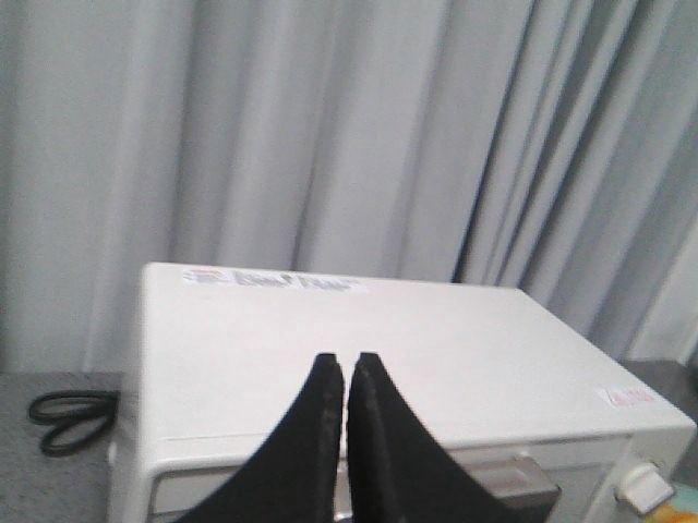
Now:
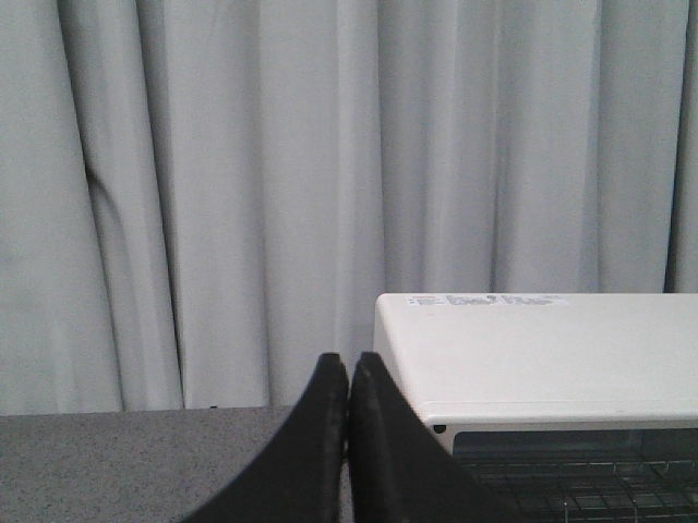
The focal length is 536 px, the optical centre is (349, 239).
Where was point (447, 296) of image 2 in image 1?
[235, 273]
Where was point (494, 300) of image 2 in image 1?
[289, 281]
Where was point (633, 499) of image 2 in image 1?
hidden
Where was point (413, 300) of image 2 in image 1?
[191, 275]
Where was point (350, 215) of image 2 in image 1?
[133, 151]
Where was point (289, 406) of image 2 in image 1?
[22, 376]
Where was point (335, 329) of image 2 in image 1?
[97, 287]
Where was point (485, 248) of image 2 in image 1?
[294, 215]
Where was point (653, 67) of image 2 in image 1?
[488, 56]
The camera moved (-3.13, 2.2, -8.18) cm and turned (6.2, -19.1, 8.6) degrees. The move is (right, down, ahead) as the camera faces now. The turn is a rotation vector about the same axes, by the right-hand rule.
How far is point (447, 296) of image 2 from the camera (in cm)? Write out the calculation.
In image 1: (235, 273)
Lens distortion: small
Without the rotation = (235, 273) rotated by (-6.2, 19.1, -8.6) degrees = (426, 335)
Shift in y = 335 - 296 = 39 px
Pixels from centre = 335 - 239 = 96 px
Depth = (focal length * move down - pixels from centre * move ahead) / shift = (536 * 2.2 - 96 * (-8.18)) / 39 = (1179.2 - (-785.28)) / 39 = 1964.48 / 39 = 50.4 cm
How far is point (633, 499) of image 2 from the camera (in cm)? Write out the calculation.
In image 1: hidden, so can't triangulate
Estimated depth ≈ 46.2 cm
